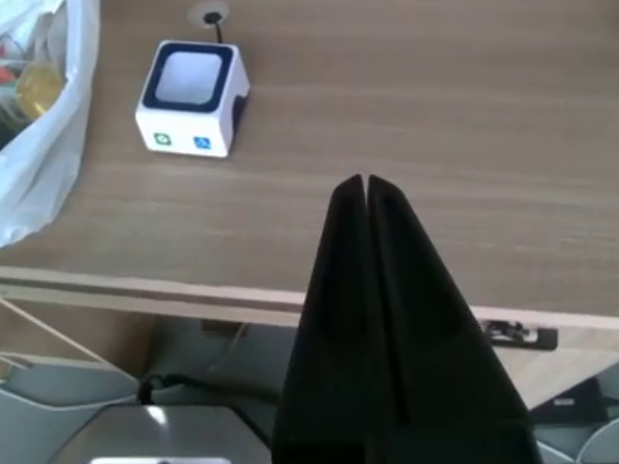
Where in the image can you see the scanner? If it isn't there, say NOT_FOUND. (191, 96)
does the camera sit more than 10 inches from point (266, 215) yep
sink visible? nope
